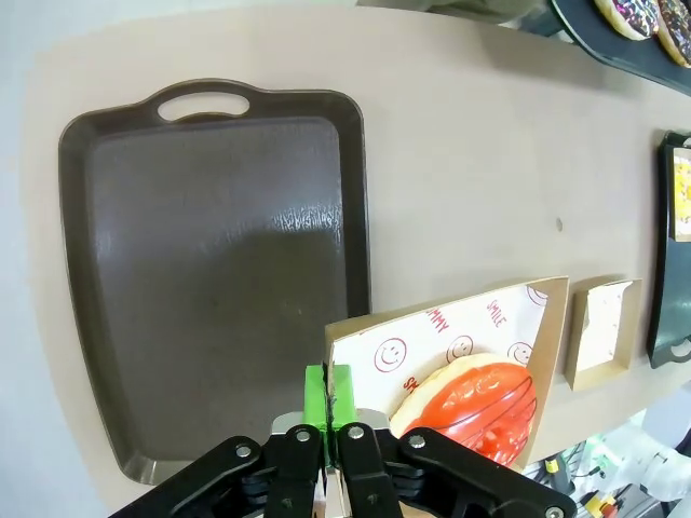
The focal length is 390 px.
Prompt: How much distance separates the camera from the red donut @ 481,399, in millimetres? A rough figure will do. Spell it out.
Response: one hundred sixty-seven millimetres

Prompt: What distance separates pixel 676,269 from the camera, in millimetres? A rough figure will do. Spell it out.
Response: five hundred three millimetres

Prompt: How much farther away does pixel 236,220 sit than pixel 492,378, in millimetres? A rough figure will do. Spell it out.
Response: one hundred eighty-six millimetres

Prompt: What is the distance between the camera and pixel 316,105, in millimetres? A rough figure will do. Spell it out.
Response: three hundred forty-one millimetres

